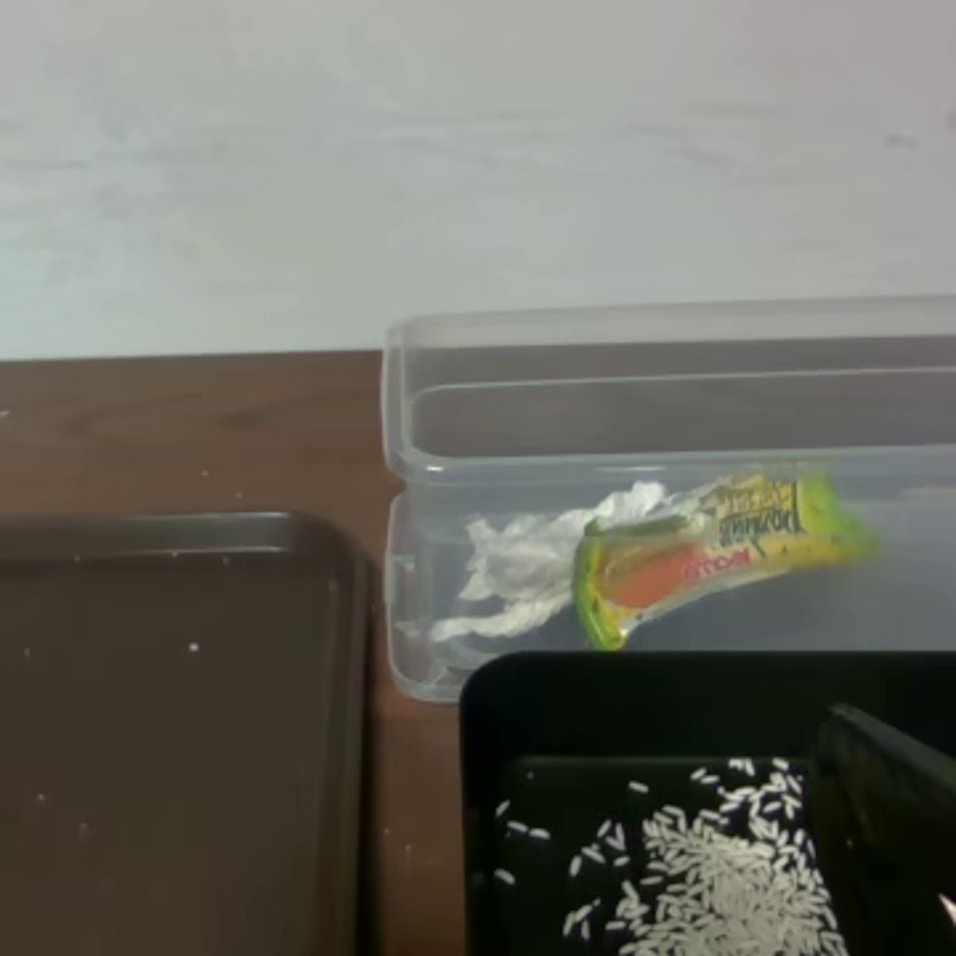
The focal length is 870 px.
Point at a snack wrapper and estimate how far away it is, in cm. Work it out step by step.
Position in the image: (758, 527)
Endpoints: (574, 597), (835, 499)
Apparent size = √((835 − 574)² + (597 − 499)²) = 279 px
Real size ≈ 9.7 cm
Depth = focal length × real size ÷ apparent size = 870 × 9.7 ÷ 279 = 30.2 cm
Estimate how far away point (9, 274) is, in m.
0.61
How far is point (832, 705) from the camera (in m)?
0.28
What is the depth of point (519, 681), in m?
0.29
